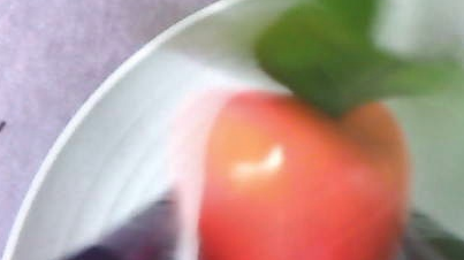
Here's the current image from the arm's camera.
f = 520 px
**Question:** Could you work out how far sideways the hand has to go to line up with the plate seen at 94,155? Write numbers in words.
**Answer:** left by sixty-six millimetres

**Question:** How much do the fingers need to go left or right to get in line with the carrot seen at 291,203? Write numbers in words.
**Answer:** right by three millimetres

